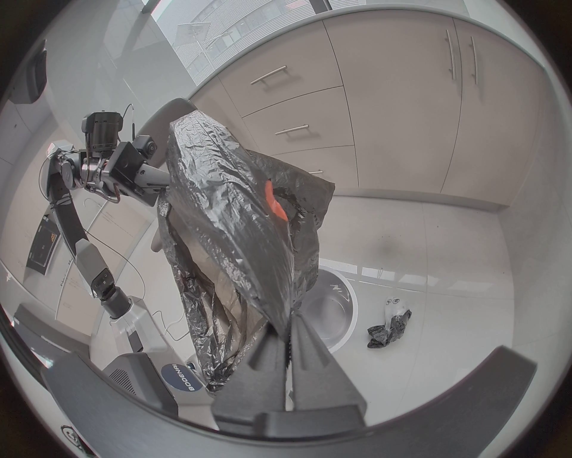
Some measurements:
How far off is the surface at (347,348) from whoever took this picture in centimeters? Reply in plain English. Maybe 43.2cm.
i need the depth for the surface at (423,285)
Report lengths in centimeters. Reply in plain English. Approximately 43.8cm.
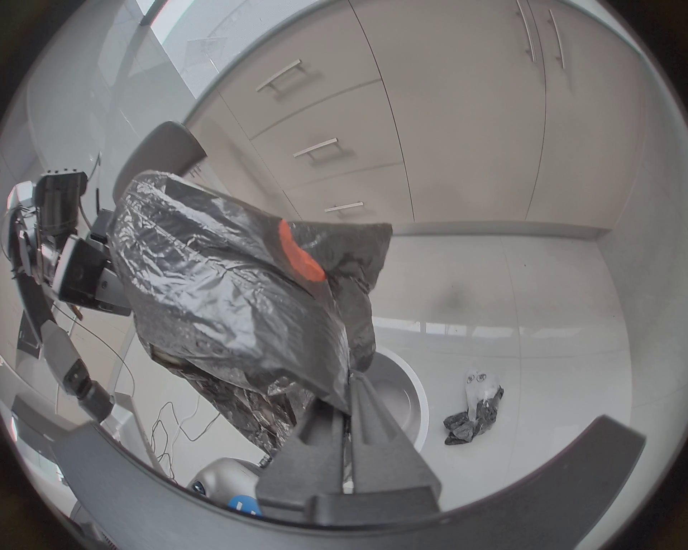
How far off is the surface at (463,358) from whoever took this picture in centimeters? Reply in plain English. Maybe 41.9cm.
i need the depth for the surface at (459,141)
Report lengths in centimeters. Reply in plain English. Approximately 35.0cm.
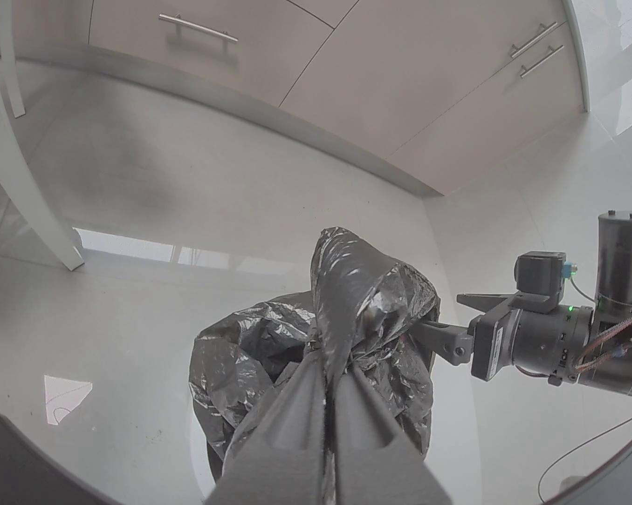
How far off is the surface at (208,229) from whoever took this picture in centimeters? Reply in plain English. Maybe 44.3cm.
i need the depth for the surface at (218,185)
Report lengths in centimeters. Reply in plain English. Approximately 48.7cm.
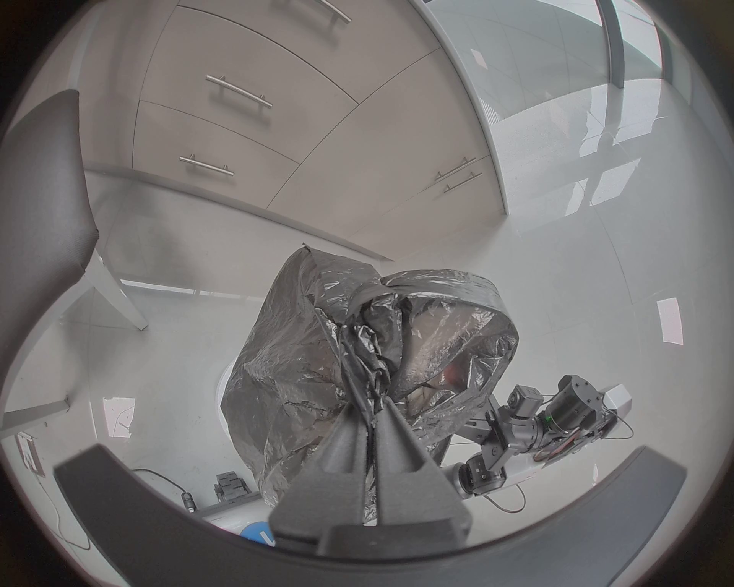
How far off is the surface at (370,122) from whoever took this picture in centimeters? Reply in plain English. Maybe 38.1cm.
i need the depth for the surface at (379,244)
Report lengths in centimeters. Reply in plain English. Approximately 97.5cm.
